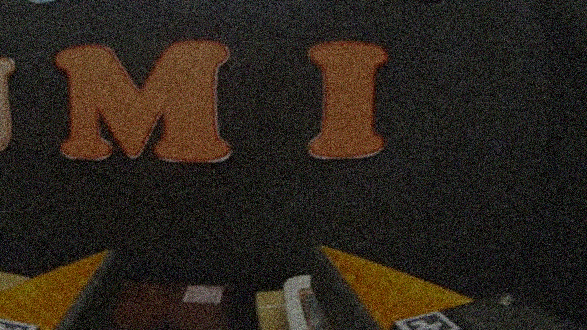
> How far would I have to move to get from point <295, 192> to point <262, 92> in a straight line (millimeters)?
~233 mm.
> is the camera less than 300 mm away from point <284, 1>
No.
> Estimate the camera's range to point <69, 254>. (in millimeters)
~716 mm.
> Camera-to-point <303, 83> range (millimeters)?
~686 mm.
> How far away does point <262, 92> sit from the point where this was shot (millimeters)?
~678 mm.
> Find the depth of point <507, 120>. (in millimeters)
~777 mm.
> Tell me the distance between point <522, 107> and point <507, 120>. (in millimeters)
~63 mm.
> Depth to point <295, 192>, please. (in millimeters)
~738 mm.
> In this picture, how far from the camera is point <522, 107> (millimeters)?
~777 mm.
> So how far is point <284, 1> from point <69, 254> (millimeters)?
~776 mm.
